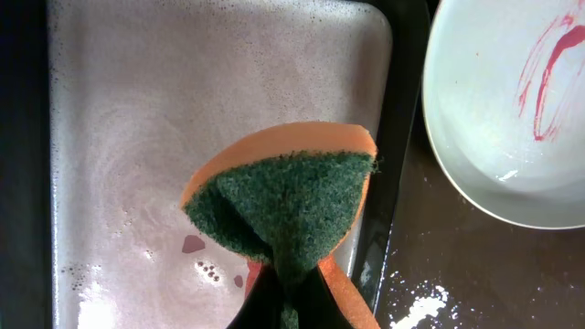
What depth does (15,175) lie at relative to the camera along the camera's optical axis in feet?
0.486

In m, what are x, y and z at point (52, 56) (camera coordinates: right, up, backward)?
(-0.123, 0.056, -0.150)

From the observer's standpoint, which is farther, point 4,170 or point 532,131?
point 532,131

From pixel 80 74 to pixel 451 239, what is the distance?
9.44 inches

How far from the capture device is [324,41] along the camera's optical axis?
158 mm

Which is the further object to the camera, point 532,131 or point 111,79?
point 532,131

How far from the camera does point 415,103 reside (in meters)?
0.153

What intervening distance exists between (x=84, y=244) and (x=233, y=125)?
0.110 meters

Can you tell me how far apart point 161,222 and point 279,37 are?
0.122 meters

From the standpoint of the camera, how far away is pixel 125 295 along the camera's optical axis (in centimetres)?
17.5

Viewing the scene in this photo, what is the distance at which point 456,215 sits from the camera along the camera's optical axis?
19.3 cm

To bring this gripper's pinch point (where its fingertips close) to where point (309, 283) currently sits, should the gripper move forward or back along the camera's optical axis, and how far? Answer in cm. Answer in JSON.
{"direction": "back", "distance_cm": 2.3}

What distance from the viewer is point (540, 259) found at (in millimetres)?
202

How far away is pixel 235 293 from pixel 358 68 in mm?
150

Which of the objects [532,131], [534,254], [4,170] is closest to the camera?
[4,170]

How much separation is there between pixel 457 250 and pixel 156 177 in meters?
0.195

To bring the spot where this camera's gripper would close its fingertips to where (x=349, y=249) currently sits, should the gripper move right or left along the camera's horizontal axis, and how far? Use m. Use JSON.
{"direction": "right", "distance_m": 0.035}

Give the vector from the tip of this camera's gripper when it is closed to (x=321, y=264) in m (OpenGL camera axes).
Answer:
(0.009, 0.006, 0.012)

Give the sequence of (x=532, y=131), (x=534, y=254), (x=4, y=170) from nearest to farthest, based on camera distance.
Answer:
(x=4, y=170), (x=532, y=131), (x=534, y=254)

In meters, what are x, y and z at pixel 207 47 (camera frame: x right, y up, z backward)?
(-0.046, 0.062, -0.155)

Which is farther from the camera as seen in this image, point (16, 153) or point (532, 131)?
point (532, 131)

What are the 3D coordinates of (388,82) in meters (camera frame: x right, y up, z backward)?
(0.052, 0.046, -0.163)

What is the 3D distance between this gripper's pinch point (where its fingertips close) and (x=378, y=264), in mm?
79

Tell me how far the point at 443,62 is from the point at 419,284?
142 mm

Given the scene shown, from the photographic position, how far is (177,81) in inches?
6.20

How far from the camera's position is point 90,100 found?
0.156 metres

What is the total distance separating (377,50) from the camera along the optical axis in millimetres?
160
